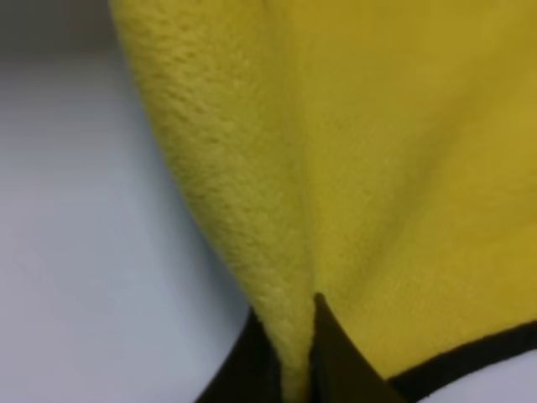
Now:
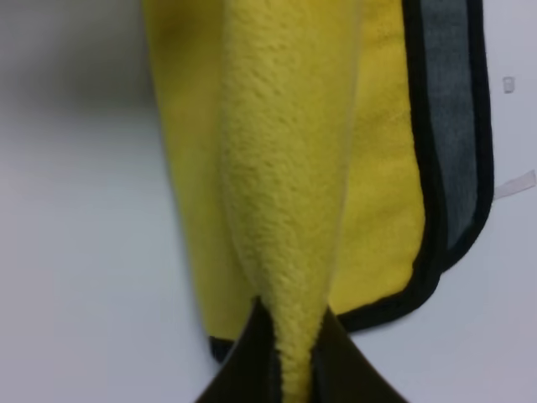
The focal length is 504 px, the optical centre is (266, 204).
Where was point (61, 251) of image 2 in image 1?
[79, 254]
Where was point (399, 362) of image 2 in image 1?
out of view
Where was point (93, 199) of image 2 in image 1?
[123, 197]
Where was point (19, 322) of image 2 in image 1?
[23, 331]
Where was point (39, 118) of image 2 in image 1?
[69, 93]
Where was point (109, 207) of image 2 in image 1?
[140, 209]
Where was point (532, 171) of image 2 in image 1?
out of view
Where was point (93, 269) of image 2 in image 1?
[114, 280]
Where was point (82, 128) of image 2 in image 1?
[119, 109]
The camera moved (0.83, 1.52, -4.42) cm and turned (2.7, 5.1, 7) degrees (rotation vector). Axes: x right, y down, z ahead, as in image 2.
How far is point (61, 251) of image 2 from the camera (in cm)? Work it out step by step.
In image 1: (79, 254)
Lens distortion: small
Corrected for the turn = (79, 254) rotated by (-2.7, -5.1, -7) degrees = (34, 307)
Parallax in y = 307 - 251 = 56 px
Pixels from centre = 307 - 204 = 103 px
Depth = (focal length * move down - pixels from centre * move ahead) / parallax = (504 * 1.52 - 103 * (-4.42)) / 56 = (766.08 - (-455.26)) / 56 = 1221.34 / 56 = 21.8 cm
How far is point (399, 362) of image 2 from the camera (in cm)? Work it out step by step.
In image 1: out of view, so can't triangulate
Estimated depth ≈ 24.3 cm
